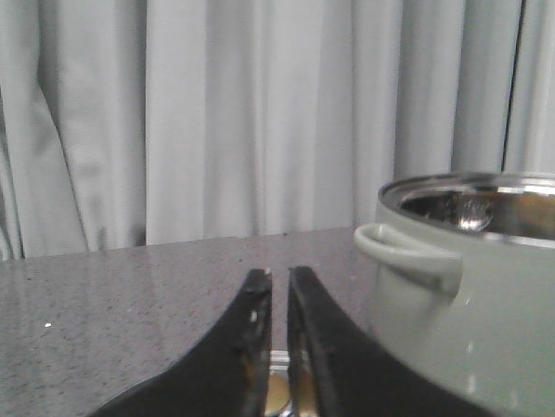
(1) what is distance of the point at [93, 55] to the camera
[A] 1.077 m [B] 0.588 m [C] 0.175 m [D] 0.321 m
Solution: B
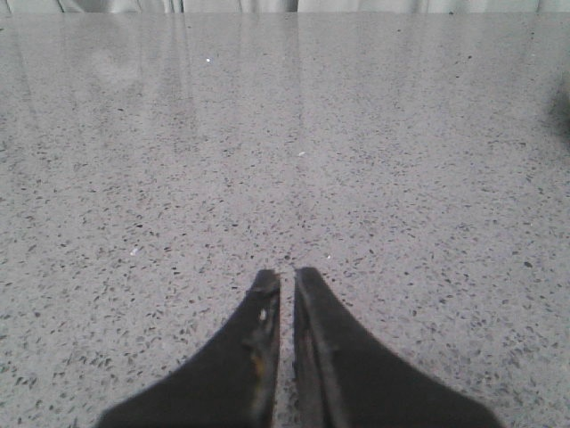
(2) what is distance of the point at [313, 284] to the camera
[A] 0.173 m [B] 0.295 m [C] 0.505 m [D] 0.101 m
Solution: D
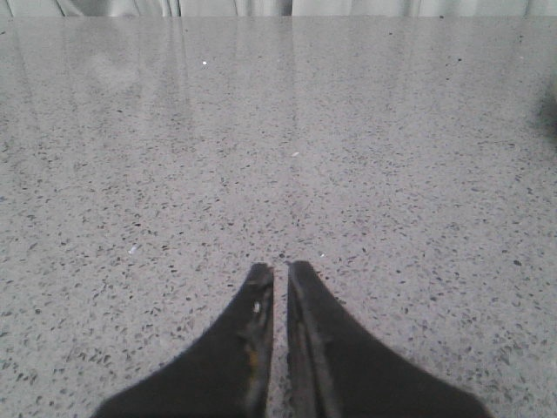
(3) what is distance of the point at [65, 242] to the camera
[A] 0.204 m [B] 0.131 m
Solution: A
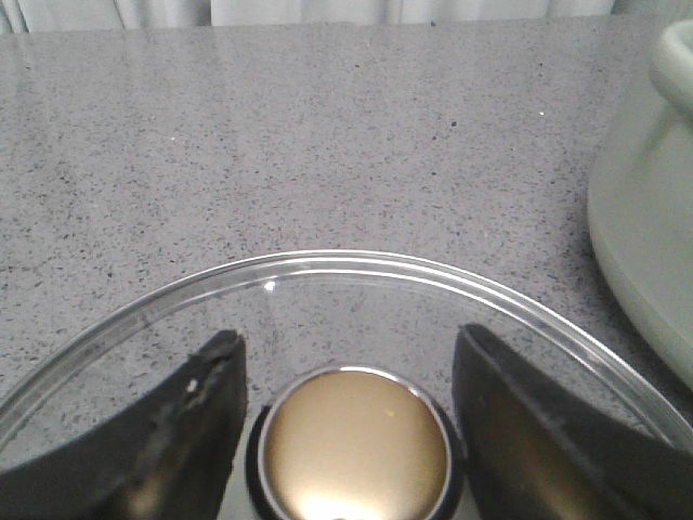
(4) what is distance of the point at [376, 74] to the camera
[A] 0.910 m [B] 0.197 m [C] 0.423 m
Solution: C
